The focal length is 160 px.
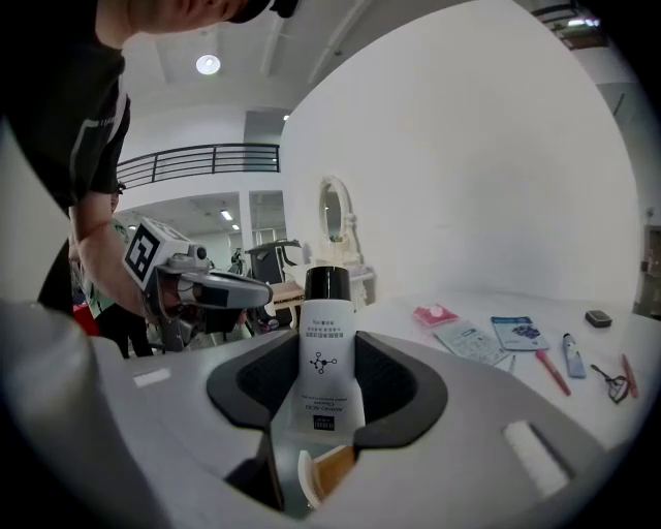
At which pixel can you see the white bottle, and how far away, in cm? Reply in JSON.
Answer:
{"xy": [327, 350], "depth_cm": 8.6}

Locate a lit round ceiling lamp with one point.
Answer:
(209, 65)

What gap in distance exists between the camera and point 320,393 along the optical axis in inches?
3.09

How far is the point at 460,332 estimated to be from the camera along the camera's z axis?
28.3 centimetres

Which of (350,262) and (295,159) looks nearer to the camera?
(350,262)

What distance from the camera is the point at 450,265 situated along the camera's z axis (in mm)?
570

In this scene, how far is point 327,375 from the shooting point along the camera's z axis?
3.22 inches

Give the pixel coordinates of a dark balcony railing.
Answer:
(195, 160)

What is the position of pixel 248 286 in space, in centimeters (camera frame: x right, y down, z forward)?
(-9.6, 3.0, 17.1)

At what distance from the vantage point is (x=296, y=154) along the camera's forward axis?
2137mm

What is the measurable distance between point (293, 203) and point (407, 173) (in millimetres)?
2238

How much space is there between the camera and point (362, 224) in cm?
107.9

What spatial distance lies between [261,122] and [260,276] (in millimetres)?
4808

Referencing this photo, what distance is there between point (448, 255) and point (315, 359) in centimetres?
71.8

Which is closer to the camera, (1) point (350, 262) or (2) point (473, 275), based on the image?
(2) point (473, 275)

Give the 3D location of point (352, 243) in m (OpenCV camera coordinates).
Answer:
(0.171, -0.132, 1.133)

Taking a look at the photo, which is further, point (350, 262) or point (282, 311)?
point (282, 311)

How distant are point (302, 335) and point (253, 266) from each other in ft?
6.33

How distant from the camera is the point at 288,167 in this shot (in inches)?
104.37

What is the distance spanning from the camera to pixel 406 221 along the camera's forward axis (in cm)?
74.8
